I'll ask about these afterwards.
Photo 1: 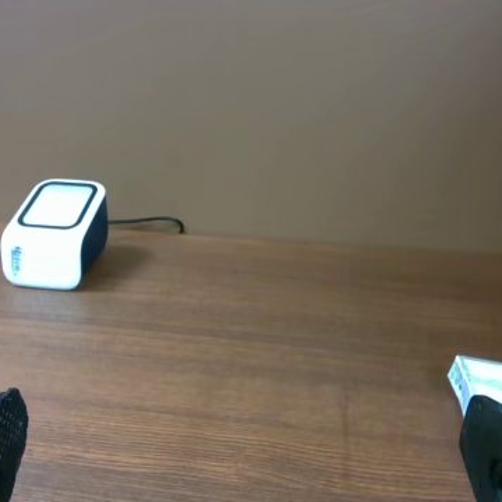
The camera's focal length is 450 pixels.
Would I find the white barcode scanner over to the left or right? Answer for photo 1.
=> left
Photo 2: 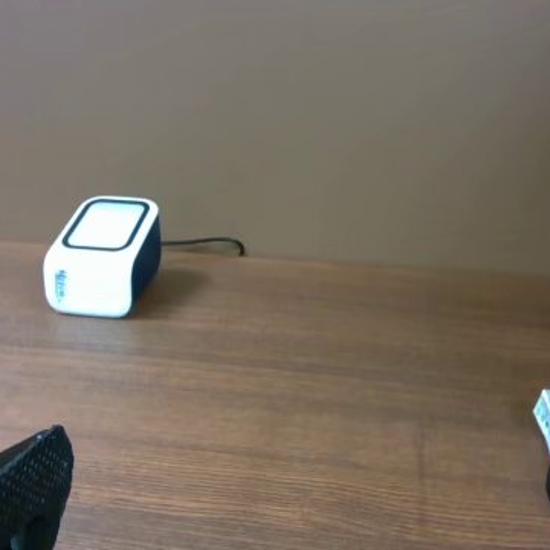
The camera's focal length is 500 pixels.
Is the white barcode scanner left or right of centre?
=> left
